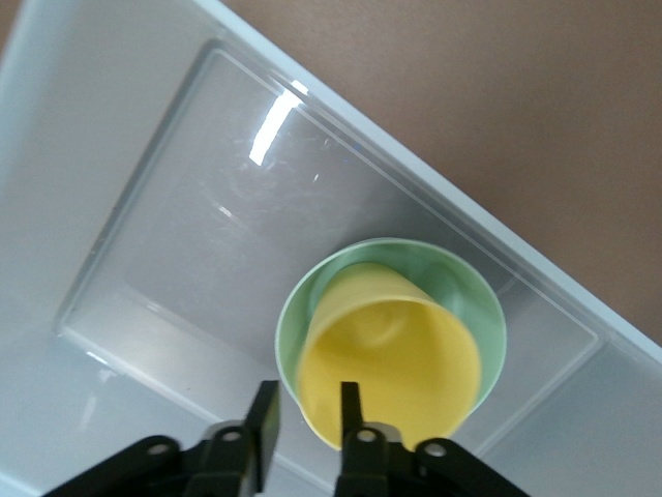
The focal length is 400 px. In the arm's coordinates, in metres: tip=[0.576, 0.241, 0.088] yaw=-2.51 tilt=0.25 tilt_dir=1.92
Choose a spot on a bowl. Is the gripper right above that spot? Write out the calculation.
Bowl: at (464, 295)
Spot straight below the gripper: (317, 359)
Offset right in the picture ≈ 0.080 m
Offset up in the picture ≈ 0.012 m
Picture right, in the arm's axes = (cos(yaw), sin(yaw)) = (cos(-2.51), sin(-2.51)) = (-0.807, -0.590)
Picture up, in the arm's axes = (-sin(yaw), cos(yaw)) = (0.590, -0.807)
Move = offset right × picture right + offset up × picture up = 0.080 × (-0.807, -0.590) + 0.012 × (0.590, -0.807) = (-0.057, -0.057) m
Goal = tip + move = (0.576, 0.241) + (-0.057, -0.057) = (0.519, 0.184) m
Distance to move = √((-0.057)² + (-0.057)²) = 0.081 m
Lined up (within 0.02 m)? 0.081 ≥ 0.02, so no
